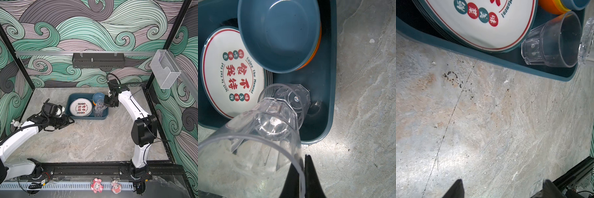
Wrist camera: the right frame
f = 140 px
Suppose you drive the end effector forward by 50 centimetres. Would you still come up short of the orange bowl at <547, 0>?
Answer: nope
Need to align with the orange bowl at <547, 0>: what's my horizontal and vertical correction? Measure in cm. Leave out the unit. Count right and up as positive.
Answer: +8.5, +13.6
